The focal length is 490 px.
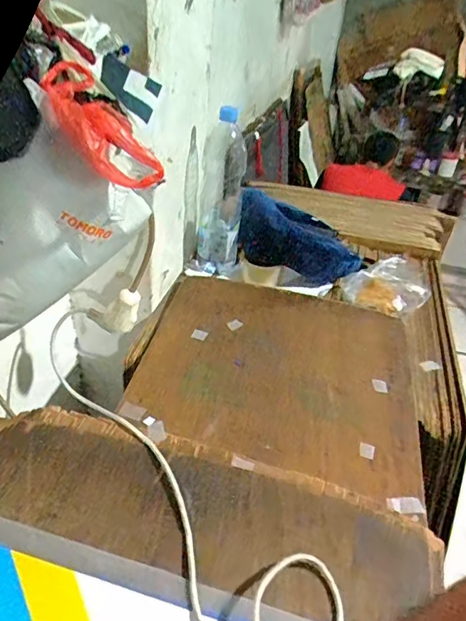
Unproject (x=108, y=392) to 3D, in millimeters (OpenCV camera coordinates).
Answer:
(-278, 182, 1086)

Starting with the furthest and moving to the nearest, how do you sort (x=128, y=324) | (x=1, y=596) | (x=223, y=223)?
(x=223, y=223) > (x=128, y=324) > (x=1, y=596)

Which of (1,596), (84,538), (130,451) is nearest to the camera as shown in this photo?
(1,596)

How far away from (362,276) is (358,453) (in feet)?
1.38

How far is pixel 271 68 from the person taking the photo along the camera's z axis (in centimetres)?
237.7

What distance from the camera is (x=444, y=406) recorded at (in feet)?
2.68

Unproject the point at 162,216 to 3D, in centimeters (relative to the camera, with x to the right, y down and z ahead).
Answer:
(-13.4, -17.7, 91.7)

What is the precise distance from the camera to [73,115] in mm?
392

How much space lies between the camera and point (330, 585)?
0.54 meters

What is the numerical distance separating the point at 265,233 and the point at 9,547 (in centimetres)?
72.5

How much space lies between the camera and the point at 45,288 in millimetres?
499

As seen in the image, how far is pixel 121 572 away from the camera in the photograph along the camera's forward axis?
21.24 inches

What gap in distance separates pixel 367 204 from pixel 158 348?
2.598 feet

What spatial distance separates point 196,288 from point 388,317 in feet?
1.28

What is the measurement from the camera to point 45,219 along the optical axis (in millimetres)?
449

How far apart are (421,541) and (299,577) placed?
0.16 metres

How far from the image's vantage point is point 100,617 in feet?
1.65

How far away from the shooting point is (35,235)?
1.501 ft

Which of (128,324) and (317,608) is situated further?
(128,324)

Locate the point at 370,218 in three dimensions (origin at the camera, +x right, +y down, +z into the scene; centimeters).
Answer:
(36.9, -24.7, 130.8)

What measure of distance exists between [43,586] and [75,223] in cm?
38.8

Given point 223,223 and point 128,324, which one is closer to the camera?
point 128,324
